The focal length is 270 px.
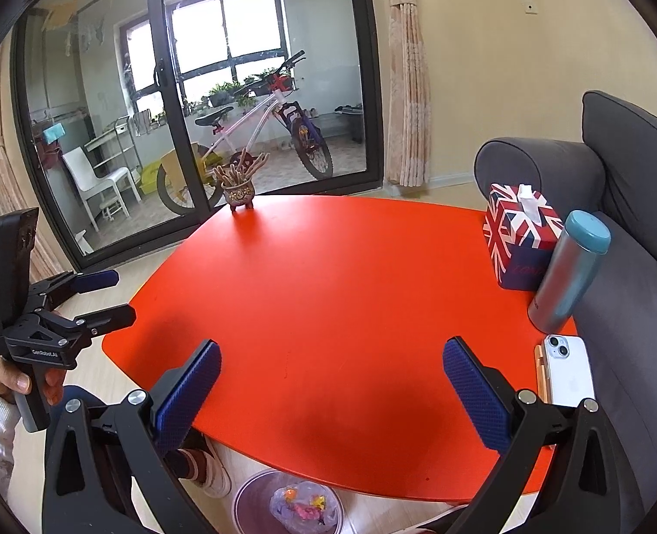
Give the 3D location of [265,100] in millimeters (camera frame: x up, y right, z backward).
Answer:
(1075, -409, -1447)

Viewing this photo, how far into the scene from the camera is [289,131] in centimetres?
160.9

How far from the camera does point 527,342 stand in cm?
26.2

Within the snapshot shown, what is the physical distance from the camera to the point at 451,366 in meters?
0.10

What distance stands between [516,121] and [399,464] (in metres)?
1.68

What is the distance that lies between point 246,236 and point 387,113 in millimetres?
1207

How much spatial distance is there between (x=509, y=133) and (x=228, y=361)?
1.73 meters

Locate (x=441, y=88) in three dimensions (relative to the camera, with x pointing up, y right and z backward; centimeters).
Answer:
(99.2, 62.7, -113.8)

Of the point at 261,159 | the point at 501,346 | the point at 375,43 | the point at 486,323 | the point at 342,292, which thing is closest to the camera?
the point at 501,346

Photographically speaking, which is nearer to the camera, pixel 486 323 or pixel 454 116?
pixel 486 323

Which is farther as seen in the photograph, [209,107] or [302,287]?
[209,107]

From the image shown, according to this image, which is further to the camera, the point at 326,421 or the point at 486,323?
the point at 486,323

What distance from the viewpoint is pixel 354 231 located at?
1.587ft

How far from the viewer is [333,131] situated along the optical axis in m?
2.68

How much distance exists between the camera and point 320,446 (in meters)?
0.22

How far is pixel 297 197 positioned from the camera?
62.3cm

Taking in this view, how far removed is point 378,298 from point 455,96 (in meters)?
1.47

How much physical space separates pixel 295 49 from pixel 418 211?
5.151 feet

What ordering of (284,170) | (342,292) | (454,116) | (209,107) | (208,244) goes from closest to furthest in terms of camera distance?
(342,292) → (208,244) → (454,116) → (209,107) → (284,170)

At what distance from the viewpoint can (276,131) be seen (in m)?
1.60

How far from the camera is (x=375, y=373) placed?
0.27 meters

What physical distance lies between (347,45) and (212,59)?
896 mm

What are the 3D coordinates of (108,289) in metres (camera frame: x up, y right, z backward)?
(-0.140, -1.353, -1.224)
